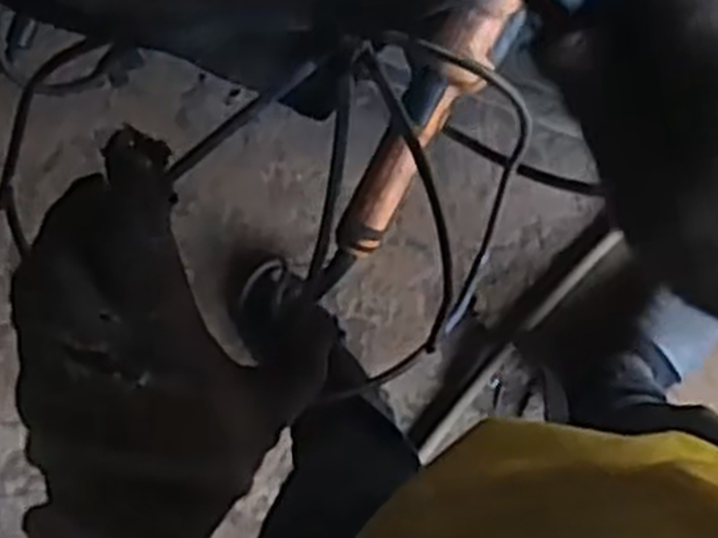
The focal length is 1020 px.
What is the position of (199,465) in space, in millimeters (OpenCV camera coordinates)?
(-64, 77, 411)

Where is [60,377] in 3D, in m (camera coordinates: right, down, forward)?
(-0.115, 0.041, 0.394)

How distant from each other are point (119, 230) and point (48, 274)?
38 millimetres

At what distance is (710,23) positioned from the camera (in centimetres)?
29.3

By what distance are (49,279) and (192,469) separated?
0.09m

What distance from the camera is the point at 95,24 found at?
1.284 feet

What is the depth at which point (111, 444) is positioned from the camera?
15.26 inches

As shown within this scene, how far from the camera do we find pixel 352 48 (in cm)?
36.2

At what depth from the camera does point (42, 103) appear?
1.22 m

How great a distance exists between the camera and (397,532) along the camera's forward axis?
1.143 feet

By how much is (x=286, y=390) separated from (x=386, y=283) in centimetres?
81.2

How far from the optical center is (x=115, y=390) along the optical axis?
0.38 metres

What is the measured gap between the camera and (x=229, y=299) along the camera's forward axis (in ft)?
4.05

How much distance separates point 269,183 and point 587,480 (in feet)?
3.09

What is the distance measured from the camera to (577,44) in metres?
0.31

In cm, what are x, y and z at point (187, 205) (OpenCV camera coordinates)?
(-21.2, -7.9, 124.3)
